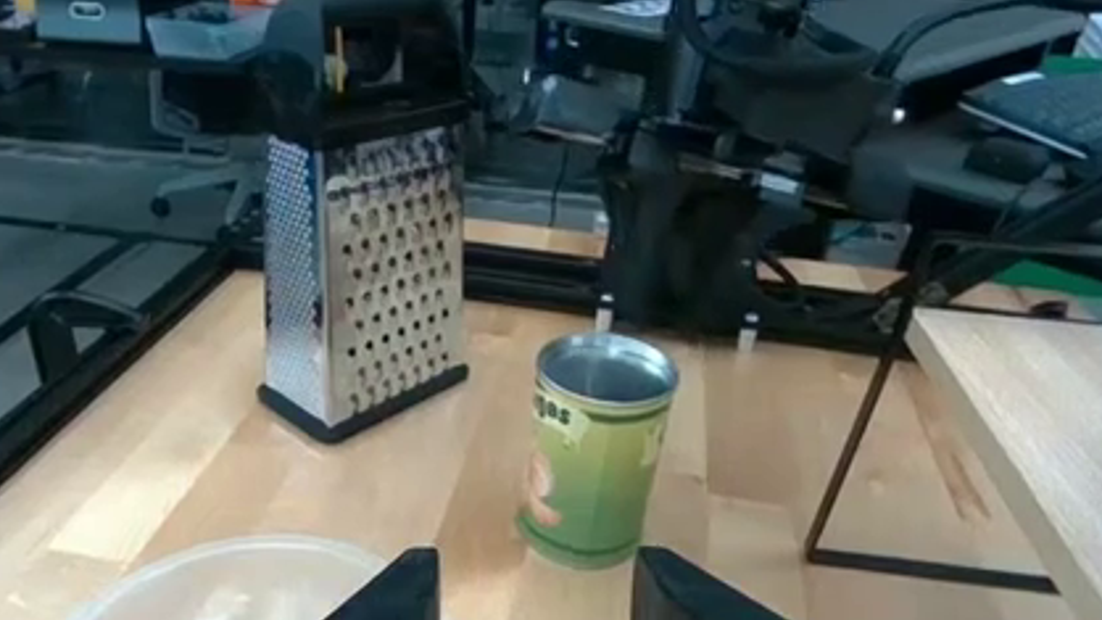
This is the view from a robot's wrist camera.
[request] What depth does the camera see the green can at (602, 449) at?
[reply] Roughly 39.3 centimeters.
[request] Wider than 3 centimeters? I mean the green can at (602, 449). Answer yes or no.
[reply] Yes
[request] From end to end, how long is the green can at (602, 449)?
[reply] Best guess, 11.8 centimeters.
